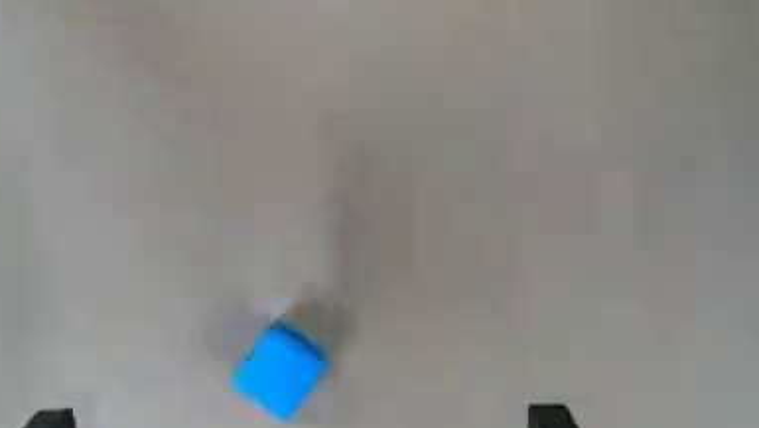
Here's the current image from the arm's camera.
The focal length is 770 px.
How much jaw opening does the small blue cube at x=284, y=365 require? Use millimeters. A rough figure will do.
21
